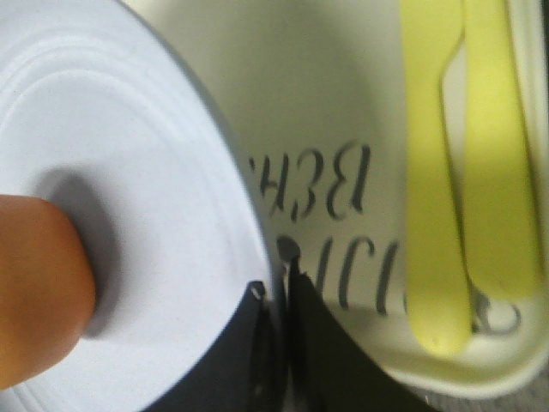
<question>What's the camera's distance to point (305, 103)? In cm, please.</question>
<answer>Looks like 18.6 cm.</answer>
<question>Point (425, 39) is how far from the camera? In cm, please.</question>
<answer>It's roughly 15.0 cm from the lens.</answer>
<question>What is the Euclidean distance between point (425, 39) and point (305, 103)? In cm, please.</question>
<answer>The distance is about 5.5 cm.</answer>
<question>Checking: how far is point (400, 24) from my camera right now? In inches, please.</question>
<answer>Estimated at 6.2 in.</answer>
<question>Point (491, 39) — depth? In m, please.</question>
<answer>0.136 m from the camera.</answer>
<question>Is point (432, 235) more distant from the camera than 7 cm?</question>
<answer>yes</answer>
